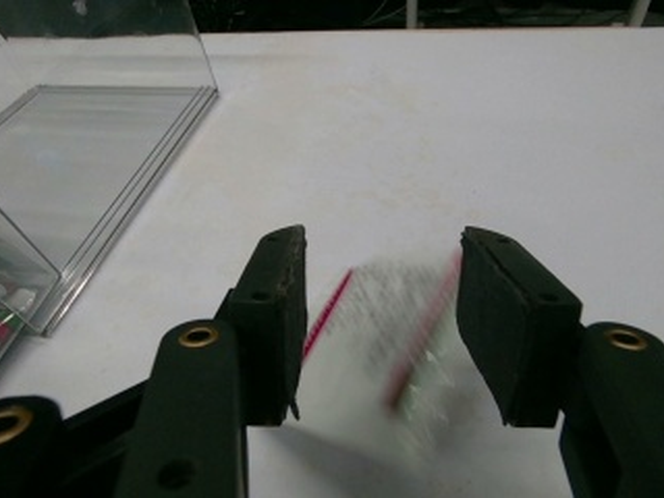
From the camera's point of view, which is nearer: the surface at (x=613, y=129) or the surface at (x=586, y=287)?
the surface at (x=586, y=287)
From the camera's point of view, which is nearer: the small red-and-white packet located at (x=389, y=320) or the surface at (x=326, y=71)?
the small red-and-white packet located at (x=389, y=320)
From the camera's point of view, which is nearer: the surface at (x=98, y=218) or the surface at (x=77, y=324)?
the surface at (x=77, y=324)
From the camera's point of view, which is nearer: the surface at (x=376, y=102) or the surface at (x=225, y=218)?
the surface at (x=225, y=218)
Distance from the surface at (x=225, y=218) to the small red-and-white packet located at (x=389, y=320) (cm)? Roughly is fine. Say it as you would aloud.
ten centimetres
